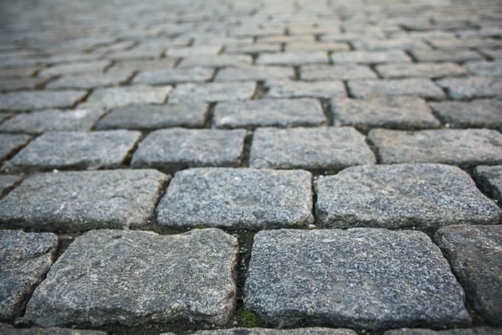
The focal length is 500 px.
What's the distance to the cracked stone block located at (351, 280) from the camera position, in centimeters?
46.9 centimeters from the camera.
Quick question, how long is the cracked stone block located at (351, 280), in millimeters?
It measures roughly 200 millimeters.
